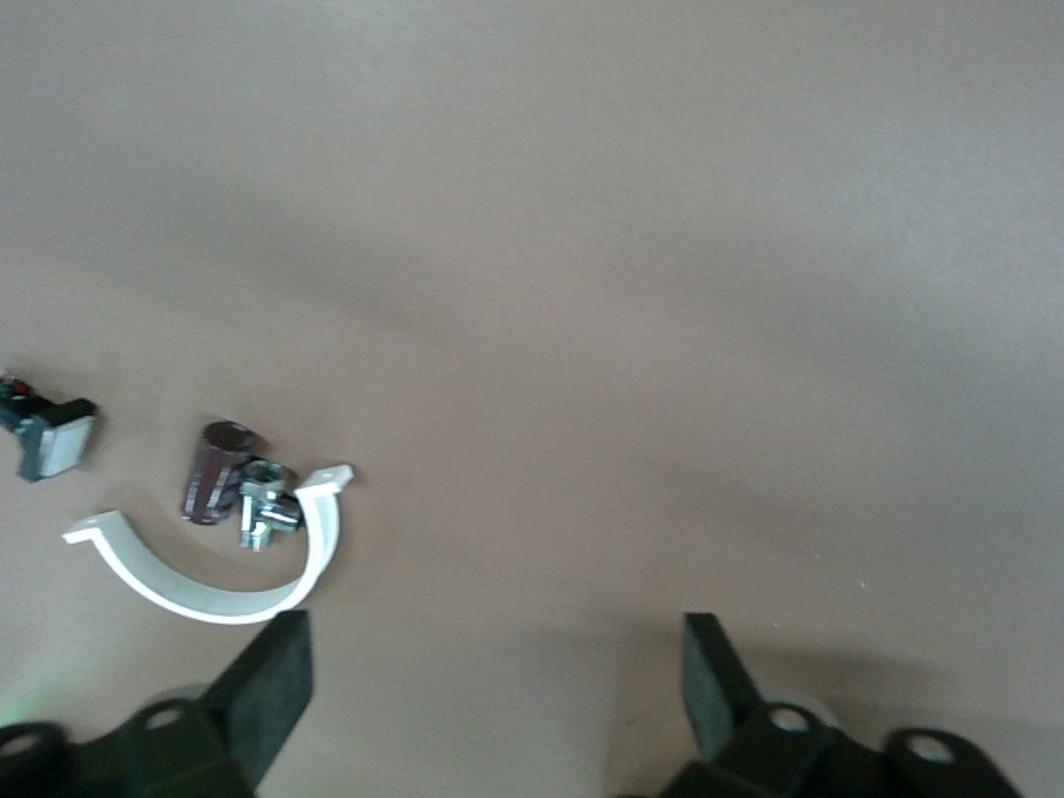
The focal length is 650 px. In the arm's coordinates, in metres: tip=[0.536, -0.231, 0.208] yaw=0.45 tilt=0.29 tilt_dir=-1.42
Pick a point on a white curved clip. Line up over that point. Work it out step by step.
White curved clip: pixel (163, 586)
Going straight down, the gripper lands at: (551, 382)
Error right in the image ~ -0.263 m
Error up in the image ~ -0.147 m
Image right, in the arm's axes = (cos(yaw), sin(yaw)) = (cos(0.45), sin(0.45)) = (0.900, 0.435)
Image up, in the arm's axes = (-sin(yaw), cos(yaw)) = (-0.435, 0.900)
Move = error right * image right + error up * image up = -0.263 * (0.900, 0.435) + (-0.147) * (-0.435, 0.900) = (-0.173, -0.247) m
New position = tip + move = (0.536, -0.231) + (-0.173, -0.247) = (0.363, -0.478) m
Length of the move = sqrt((-0.173)**2 + (-0.247)**2) = 0.302 m
Lined up already (within 0.02 m)? 0.302 >= 0.02, so no
